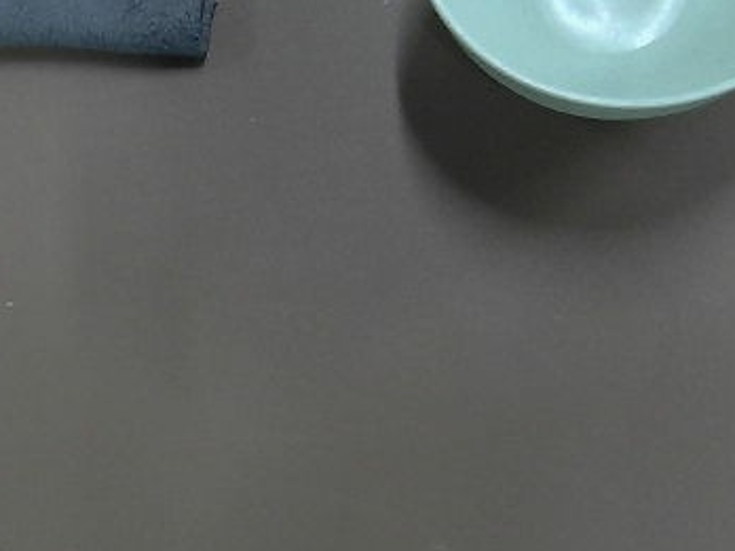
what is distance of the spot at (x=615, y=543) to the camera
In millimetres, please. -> About 321 mm.
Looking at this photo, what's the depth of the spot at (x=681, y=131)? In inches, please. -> It's 14 in away.
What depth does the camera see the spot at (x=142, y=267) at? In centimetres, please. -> The spot at (x=142, y=267) sits about 36 cm away.
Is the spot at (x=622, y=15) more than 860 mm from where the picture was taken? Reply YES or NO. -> NO
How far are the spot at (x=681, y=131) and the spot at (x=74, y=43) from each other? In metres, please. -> It comes to 0.22 m.
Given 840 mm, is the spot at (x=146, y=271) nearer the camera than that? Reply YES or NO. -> YES
